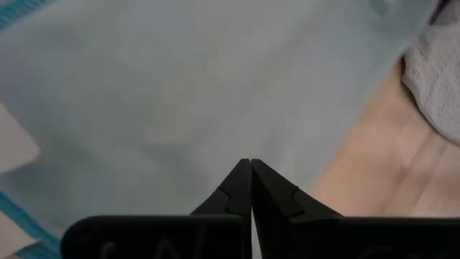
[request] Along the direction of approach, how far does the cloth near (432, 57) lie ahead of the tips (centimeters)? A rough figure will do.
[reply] 15
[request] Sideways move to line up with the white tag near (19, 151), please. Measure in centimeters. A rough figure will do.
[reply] 10 left
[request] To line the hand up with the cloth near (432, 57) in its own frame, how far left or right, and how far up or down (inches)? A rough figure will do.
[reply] 8 right, then 2 up
